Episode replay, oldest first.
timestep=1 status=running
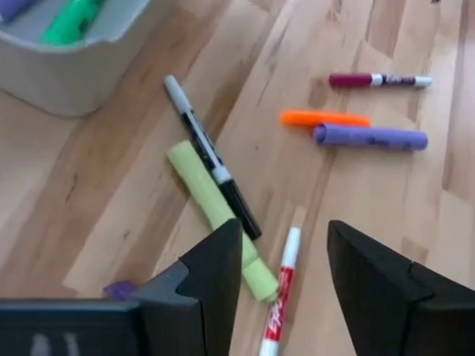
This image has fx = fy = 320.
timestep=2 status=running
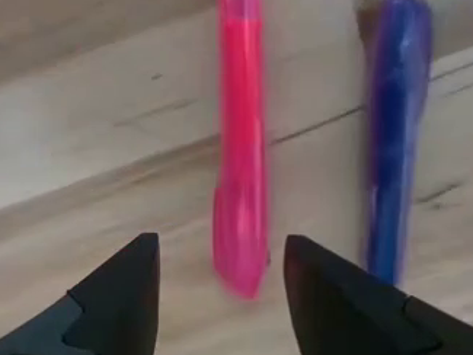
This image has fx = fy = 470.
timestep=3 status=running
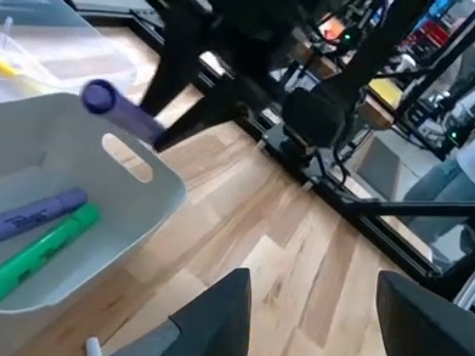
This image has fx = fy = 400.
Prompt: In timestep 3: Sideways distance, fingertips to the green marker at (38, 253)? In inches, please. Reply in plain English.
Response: Probably 7.7 inches to the left.

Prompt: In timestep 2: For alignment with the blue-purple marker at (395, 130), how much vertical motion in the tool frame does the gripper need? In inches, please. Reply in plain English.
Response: The blue-purple marker at (395, 130) is 1.0 inches up.

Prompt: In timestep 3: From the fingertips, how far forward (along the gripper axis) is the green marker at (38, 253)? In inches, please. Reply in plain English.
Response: That'd be 6.6 inches.

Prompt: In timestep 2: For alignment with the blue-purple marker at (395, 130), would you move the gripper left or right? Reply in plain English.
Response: Hmm, right.

